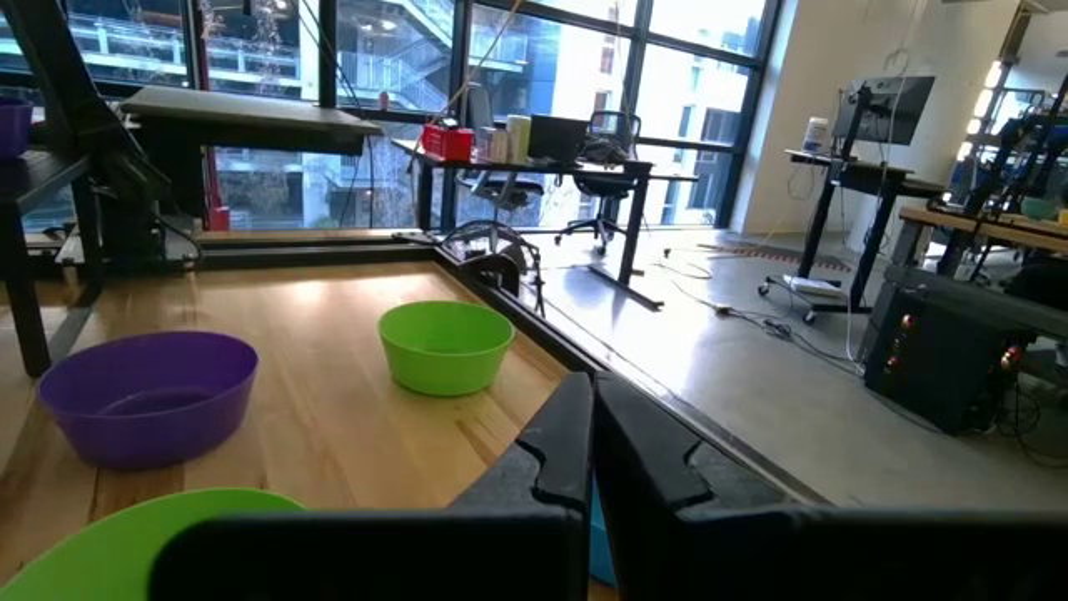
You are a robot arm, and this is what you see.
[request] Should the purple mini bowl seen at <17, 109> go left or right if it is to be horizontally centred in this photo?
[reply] Right
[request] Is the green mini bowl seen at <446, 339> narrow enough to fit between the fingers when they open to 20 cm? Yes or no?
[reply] Yes
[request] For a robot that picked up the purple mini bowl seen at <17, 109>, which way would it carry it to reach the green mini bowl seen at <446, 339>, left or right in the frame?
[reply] Right
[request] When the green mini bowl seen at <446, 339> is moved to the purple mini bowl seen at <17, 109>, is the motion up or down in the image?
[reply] Up
